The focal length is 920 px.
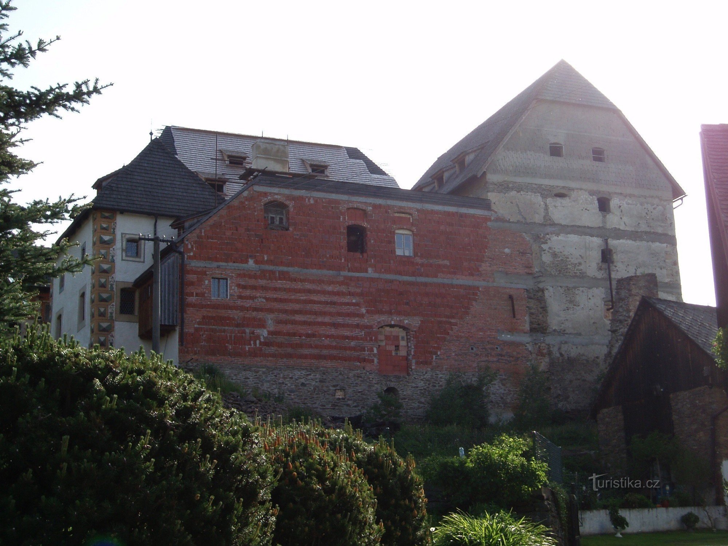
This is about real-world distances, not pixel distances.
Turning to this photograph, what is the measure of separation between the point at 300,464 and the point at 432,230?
2595 centimetres

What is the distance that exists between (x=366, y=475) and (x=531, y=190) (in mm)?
28030

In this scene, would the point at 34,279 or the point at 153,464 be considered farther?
the point at 34,279

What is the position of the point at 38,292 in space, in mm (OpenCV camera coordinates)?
(-5212, 312, 14680)

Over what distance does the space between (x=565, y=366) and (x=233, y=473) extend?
30.5 m

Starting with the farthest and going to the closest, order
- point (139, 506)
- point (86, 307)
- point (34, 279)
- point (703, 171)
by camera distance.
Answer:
1. point (86, 307)
2. point (703, 171)
3. point (34, 279)
4. point (139, 506)

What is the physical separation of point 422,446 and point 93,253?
1541 cm

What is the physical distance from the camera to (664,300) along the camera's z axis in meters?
29.9

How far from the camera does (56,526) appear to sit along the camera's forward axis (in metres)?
8.41

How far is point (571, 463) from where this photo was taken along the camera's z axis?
29906 millimetres

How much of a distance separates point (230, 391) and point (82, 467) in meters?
22.4

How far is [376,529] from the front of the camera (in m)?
12.7

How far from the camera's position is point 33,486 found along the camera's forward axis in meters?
8.66

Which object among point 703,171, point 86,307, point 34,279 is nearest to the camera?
point 34,279

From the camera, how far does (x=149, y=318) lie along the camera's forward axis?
3350cm

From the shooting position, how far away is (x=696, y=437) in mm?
27031

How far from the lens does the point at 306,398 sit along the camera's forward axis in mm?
33688

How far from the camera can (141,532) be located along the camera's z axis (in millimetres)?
8812

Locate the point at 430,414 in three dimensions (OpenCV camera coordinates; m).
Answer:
(2.53, 5.41, 35.06)

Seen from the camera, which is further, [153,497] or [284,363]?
[284,363]

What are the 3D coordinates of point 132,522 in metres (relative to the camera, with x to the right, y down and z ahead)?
(-2.23, 2.40, 8.84)

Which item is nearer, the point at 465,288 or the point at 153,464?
the point at 153,464

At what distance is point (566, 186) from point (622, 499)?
764 inches
